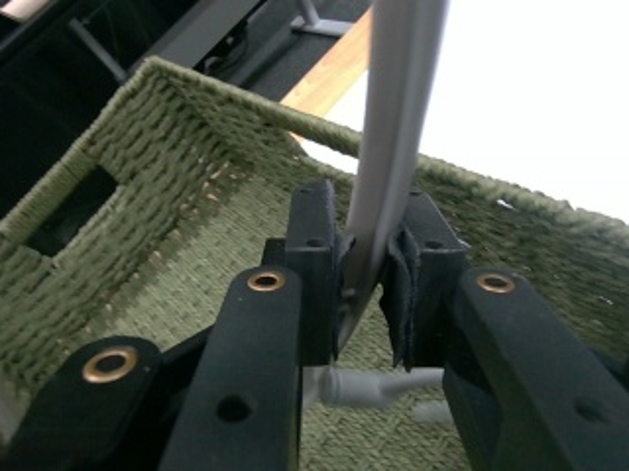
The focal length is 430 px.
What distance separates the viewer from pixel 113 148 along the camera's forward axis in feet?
1.083

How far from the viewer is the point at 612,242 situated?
0.115m

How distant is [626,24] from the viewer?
0.990 feet

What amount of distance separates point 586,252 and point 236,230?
0.886 feet

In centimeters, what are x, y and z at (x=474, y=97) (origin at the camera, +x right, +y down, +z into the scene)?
(12.5, -10.8, 32.9)

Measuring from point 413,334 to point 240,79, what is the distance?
1999 mm

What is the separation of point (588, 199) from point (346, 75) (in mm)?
283

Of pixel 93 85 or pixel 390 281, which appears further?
pixel 93 85

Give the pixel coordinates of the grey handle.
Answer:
(394,108)

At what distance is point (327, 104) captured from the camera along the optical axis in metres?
0.433

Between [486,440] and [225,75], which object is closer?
[486,440]

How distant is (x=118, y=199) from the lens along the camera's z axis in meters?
0.347

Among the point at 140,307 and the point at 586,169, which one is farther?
the point at 140,307

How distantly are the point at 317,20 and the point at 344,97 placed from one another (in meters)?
1.653

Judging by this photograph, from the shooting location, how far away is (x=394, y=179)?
8.7cm

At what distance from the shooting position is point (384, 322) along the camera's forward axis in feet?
0.844

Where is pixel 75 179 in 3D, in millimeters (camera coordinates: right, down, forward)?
(-175, -41, 317)

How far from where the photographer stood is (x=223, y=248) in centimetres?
35.0
